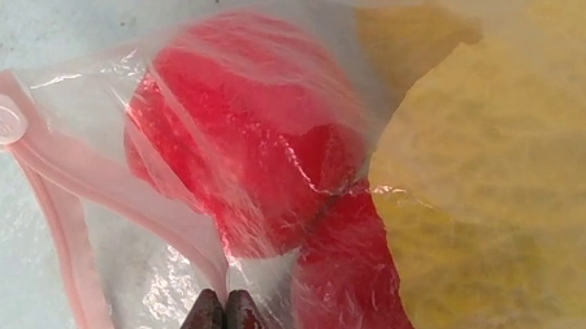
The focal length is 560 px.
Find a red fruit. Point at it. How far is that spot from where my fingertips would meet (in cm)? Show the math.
Where the fingertips would meet: at (224, 303), depth ≈ 14.9 cm
Red fruit: at (243, 112), depth ≈ 16.4 cm
Ahead = object depth - fingertip depth = 16.4 - 14.9 = 1.5 cm
Right of the fingertips ≈ 0.6 cm
Down from the fingertips ≈ -5.4 cm
Straight-line distance = √(ahead² + right² + down²) = √(1.5² + 0.6² + (-5.4)²) = 5.6 cm
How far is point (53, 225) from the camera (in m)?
0.246
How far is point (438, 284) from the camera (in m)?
0.130
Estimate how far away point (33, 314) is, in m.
0.259
